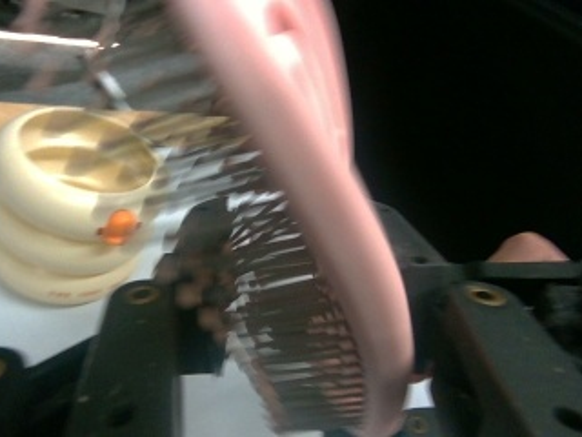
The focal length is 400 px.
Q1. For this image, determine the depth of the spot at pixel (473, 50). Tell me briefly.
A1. Maybe 1110 millimetres.

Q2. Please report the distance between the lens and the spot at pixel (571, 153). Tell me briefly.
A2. 1040 millimetres or so.

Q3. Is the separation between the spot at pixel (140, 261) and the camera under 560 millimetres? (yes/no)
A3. yes

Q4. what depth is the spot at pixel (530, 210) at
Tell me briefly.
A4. Looks like 1108 millimetres.

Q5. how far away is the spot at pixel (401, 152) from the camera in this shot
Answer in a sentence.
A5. The spot at pixel (401, 152) sits about 1280 millimetres away.

